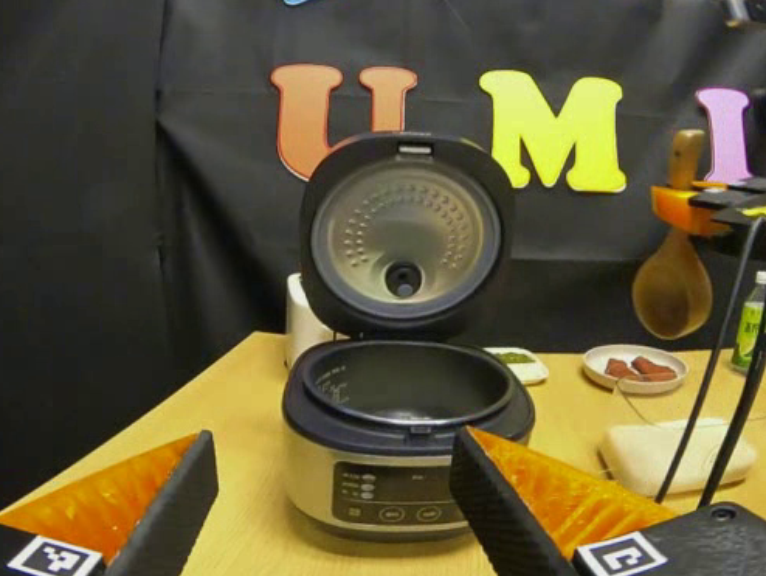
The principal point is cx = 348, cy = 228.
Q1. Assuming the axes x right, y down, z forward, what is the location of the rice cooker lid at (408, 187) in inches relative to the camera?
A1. [2.4, -1.7, 18.7]

